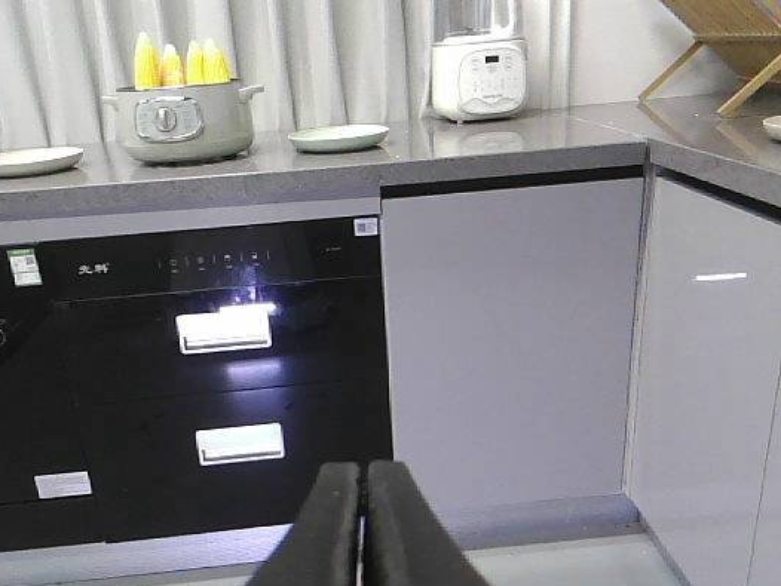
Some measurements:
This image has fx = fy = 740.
**Question:** left or right: which way must the pot @ (195, 122) shift to be centred horizontally in the frame?
**Answer:** Right

**Question:** Suppose the fingers open to 200 millimeters. Is the pot @ (195, 122) too wide to slip between them? (yes/no)
**Answer:** No

**Question:** Moving the white blender horizontally to reach the white plate @ (14, 166): right or left?
**Answer:** Left

**Question:** Which direction, right or left, would a robot push the white blender to get it to the corn?
**Answer:** Left

**Question:** Answer up or down. In the frame, which way is the white blender from the white plate @ (14, 166)?
**Answer:** Up

**Question:** Quick one: in the image, is the white plate @ (14, 166) down or up from the corn?
**Answer:** Down

